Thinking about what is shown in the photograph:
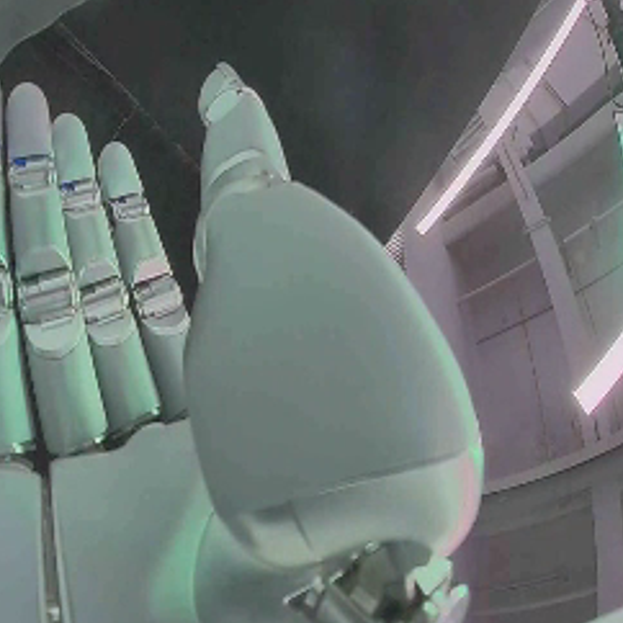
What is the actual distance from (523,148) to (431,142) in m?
1.855

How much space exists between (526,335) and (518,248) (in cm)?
54.0

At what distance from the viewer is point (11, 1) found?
0.512ft

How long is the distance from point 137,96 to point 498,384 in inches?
98.58

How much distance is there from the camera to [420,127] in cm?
115.2

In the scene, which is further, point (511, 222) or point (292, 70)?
point (511, 222)

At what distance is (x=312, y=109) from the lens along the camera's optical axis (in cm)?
97.8

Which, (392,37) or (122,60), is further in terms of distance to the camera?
(392,37)

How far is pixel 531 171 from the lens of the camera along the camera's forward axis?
2.415 meters

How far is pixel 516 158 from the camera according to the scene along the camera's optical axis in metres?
2.313

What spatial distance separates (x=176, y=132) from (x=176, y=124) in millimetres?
16

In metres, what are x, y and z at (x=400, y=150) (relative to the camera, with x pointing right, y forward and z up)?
(0.332, 1.179, 0.442)

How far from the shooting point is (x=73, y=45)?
0.563 meters

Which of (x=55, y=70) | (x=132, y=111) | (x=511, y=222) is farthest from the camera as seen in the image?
(x=511, y=222)

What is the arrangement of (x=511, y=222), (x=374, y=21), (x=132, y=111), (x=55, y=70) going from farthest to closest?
(x=511, y=222), (x=374, y=21), (x=132, y=111), (x=55, y=70)

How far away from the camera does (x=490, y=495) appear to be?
69.17 inches

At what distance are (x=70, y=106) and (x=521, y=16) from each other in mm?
1546

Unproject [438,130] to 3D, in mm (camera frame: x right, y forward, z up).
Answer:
(492, 1183, 506)

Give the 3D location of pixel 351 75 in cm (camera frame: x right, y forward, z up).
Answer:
(14.3, 95.8, 56.2)

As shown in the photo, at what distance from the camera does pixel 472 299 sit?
2.642 meters

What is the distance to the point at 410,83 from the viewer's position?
1040 millimetres

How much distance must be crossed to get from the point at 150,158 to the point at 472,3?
44.23 inches

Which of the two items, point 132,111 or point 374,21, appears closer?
point 132,111
